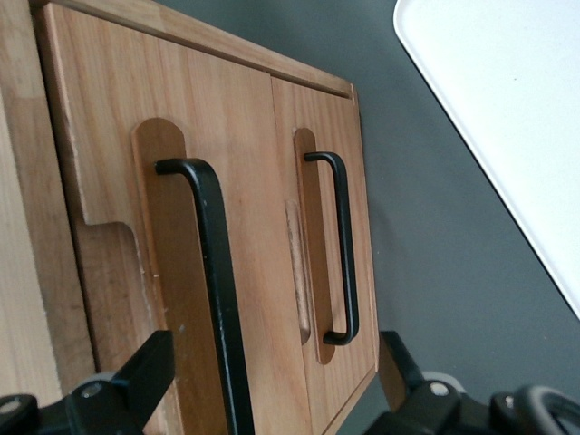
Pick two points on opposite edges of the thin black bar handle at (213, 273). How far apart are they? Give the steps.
Real size ~ 12.9 cm
Edge pixels: (182, 158), (251, 408)
Size in pixels = sqrt((251 - 182)**2 + (408 - 158)**2) = 259 px
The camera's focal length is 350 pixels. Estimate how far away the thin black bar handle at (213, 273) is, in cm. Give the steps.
Depth = focal length * real size / size in pixels = 350 * 12.9 / 259 = 17.4 cm
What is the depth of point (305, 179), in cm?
29.5
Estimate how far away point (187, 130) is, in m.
0.19
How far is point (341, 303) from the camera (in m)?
0.34
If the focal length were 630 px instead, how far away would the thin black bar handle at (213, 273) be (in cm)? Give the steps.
Depth = focal length * real size / size in pixels = 630 * 12.9 / 259 = 31.4 cm
